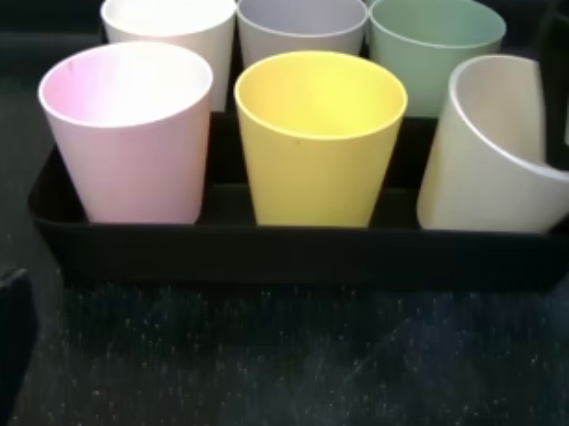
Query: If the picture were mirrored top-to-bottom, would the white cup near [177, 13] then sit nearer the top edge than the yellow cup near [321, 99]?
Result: No.
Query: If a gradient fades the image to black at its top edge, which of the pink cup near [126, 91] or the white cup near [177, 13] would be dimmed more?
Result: The white cup.
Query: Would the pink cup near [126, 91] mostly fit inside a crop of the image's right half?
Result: No.
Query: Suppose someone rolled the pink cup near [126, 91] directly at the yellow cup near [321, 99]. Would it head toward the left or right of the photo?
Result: Right.
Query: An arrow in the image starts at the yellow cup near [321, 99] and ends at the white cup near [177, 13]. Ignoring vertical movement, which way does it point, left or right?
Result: Left.
